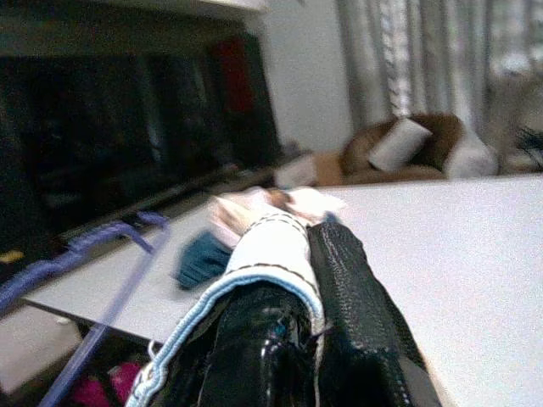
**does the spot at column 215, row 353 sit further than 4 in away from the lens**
No

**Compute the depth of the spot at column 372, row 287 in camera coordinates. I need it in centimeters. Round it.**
7 cm

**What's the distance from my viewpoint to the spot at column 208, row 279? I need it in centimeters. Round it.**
55 cm

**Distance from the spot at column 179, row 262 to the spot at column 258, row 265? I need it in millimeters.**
568 mm

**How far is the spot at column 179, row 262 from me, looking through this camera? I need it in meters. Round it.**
0.60 m

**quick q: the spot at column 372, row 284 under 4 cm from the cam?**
No

